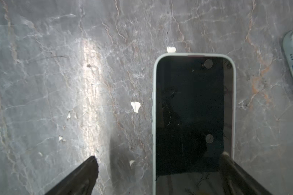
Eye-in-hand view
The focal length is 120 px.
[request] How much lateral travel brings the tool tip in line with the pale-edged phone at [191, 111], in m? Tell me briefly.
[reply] Just about 0.033 m to the right.
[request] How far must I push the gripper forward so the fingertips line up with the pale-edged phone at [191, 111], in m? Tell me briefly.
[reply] Roughly 0.032 m.
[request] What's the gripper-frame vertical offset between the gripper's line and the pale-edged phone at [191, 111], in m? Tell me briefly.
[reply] Approximately 0.022 m up.
